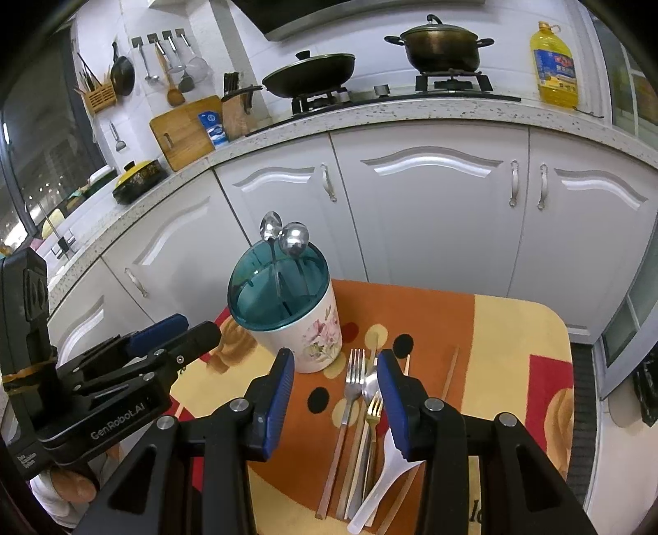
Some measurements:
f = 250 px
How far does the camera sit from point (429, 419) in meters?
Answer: 0.072
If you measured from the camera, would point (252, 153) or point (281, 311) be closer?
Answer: point (281, 311)
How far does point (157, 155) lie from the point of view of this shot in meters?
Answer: 0.812
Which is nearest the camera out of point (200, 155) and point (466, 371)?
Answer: point (466, 371)
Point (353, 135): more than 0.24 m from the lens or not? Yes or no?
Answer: Yes
